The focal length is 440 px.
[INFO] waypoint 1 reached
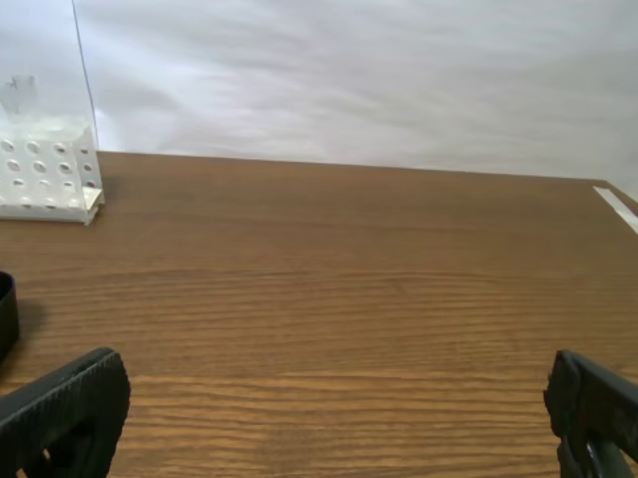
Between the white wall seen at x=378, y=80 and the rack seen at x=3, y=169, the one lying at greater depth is the white wall.
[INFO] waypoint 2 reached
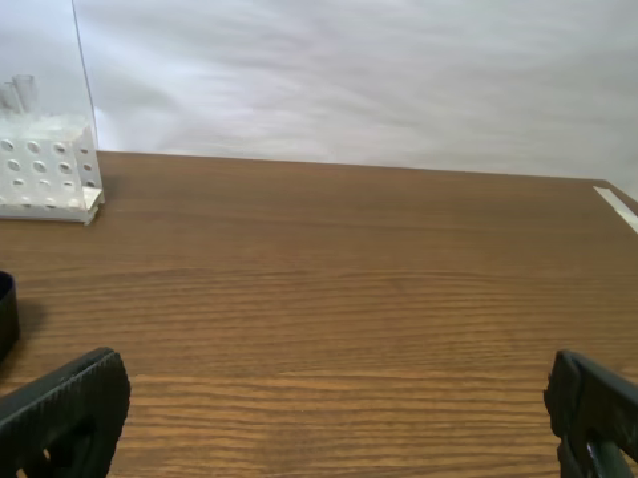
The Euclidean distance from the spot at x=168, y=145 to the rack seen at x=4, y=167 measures 22.0 centimeters.
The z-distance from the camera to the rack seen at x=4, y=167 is 40.4 centimeters.
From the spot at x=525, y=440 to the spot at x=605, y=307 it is 20.0 centimeters.
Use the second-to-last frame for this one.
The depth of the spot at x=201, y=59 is 54.6 centimeters.
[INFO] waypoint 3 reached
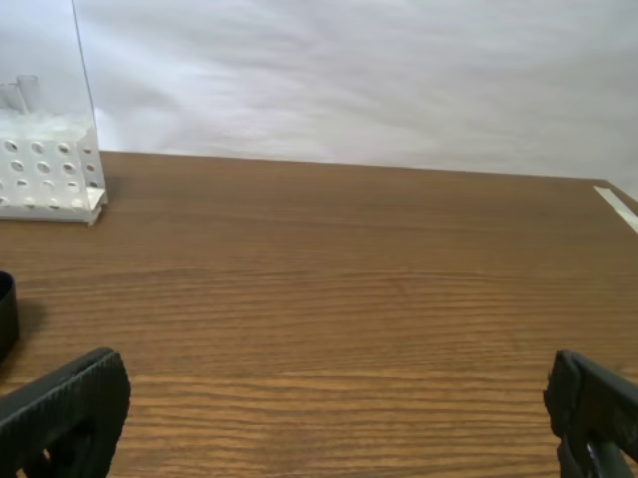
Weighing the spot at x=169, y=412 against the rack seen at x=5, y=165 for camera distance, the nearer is the spot at x=169, y=412.
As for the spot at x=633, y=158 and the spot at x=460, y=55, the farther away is the spot at x=633, y=158.
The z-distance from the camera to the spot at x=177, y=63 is 54.7 centimeters.
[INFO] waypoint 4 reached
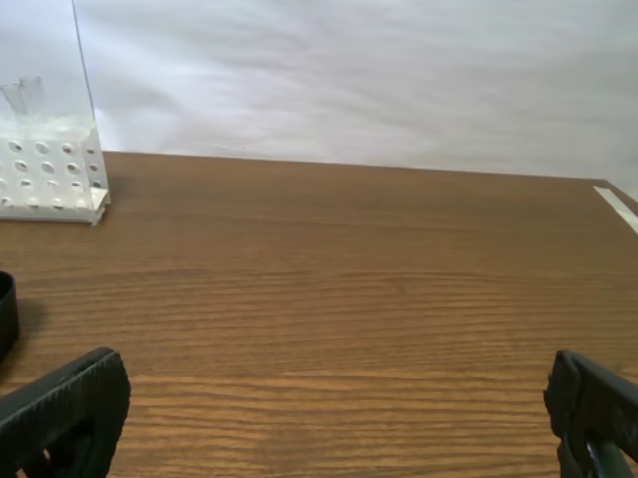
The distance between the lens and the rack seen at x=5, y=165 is 40.4 centimeters.
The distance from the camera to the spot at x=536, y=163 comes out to 66.0 centimeters.
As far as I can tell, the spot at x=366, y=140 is 61.8 centimeters from the camera.
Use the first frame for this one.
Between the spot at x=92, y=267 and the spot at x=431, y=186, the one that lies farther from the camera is the spot at x=431, y=186.
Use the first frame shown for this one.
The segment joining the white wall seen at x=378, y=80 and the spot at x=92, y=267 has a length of 40.6 centimeters.
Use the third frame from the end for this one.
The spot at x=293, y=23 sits 52.8 centimeters from the camera.
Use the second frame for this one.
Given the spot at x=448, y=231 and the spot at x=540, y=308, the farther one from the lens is the spot at x=448, y=231.
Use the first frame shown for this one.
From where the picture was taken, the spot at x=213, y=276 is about 39.1 centimeters away.
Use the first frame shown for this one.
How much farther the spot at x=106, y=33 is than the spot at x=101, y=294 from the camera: 16.7 centimeters.
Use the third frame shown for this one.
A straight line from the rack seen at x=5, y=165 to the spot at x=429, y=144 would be 50.3 centimeters long.
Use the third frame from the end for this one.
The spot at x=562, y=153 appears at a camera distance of 65.3 centimeters.
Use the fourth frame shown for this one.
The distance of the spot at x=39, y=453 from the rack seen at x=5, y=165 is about 41.9 centimeters.
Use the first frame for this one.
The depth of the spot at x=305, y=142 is 61.2 centimeters.
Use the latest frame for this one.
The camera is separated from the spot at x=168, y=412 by 27.4 centimeters.
